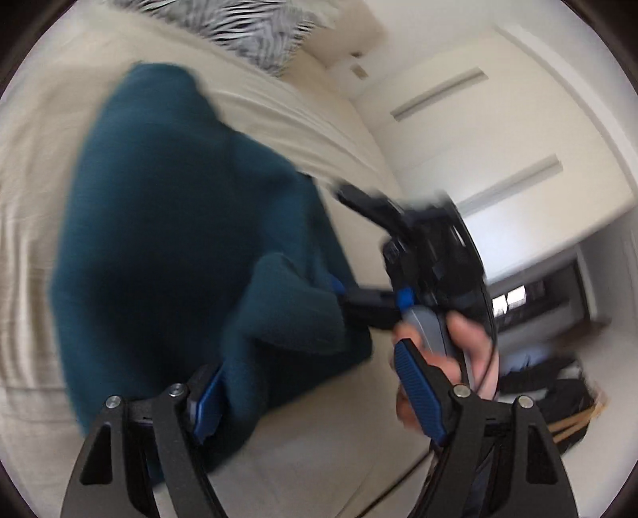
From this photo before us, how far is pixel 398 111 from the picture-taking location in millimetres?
1627

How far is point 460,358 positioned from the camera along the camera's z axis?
16.6 centimetres

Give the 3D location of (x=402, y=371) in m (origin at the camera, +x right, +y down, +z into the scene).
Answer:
(0.039, 0.045, 0.102)

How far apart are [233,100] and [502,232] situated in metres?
1.655

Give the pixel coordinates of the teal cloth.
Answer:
(171,247)

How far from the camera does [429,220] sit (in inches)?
6.36

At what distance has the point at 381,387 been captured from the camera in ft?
0.949

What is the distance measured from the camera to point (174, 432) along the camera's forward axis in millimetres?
49

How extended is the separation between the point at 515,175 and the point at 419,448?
67.28 inches

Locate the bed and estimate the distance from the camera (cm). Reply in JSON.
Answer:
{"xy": [331, 131], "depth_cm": 54.2}

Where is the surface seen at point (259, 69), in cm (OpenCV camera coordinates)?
(-14.6, -50.1, 42.2)

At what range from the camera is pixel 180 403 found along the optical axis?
6.2 cm

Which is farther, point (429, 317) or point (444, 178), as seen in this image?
point (444, 178)

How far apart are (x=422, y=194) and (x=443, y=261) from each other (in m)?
1.650

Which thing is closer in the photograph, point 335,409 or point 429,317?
point 429,317

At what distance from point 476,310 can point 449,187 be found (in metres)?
1.620

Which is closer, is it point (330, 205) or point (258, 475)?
point (258, 475)

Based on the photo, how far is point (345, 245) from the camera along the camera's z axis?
1.198 feet

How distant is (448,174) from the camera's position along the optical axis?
144.5cm
